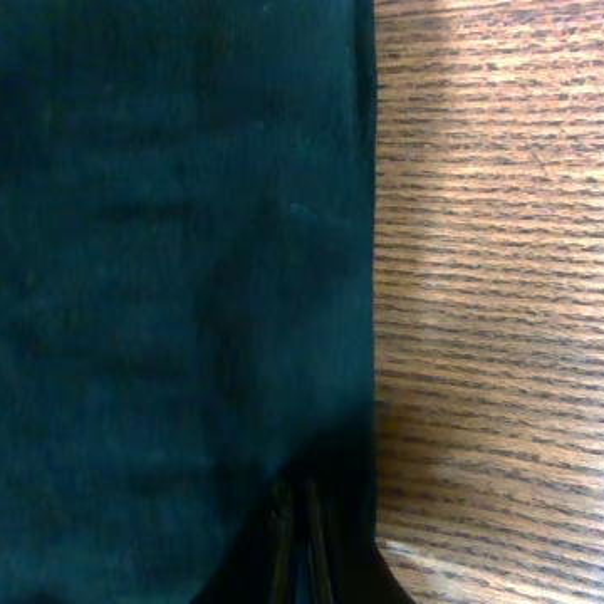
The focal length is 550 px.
Along where the gripper points, the separation between its tips and the dark cloth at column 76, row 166 is 1.3 inches.
To point right at the dark cloth, I need to shift 1.8 inches left and 2.0 inches up.
